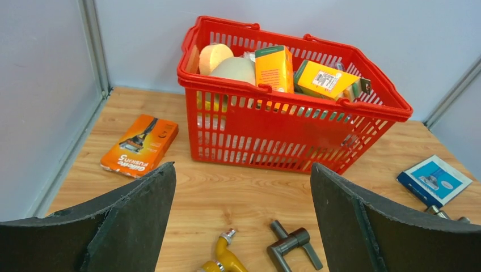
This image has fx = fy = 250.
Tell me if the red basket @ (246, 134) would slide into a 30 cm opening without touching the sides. no
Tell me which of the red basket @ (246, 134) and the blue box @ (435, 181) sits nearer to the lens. Looks like the red basket.
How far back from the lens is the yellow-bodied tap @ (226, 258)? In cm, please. Around 40.2 cm.
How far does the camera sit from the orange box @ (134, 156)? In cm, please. It's roughly 52.5 cm from the lens.
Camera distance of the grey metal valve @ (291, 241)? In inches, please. Estimated at 17.6 in.
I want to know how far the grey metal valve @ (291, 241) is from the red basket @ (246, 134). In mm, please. Close to 219 mm.
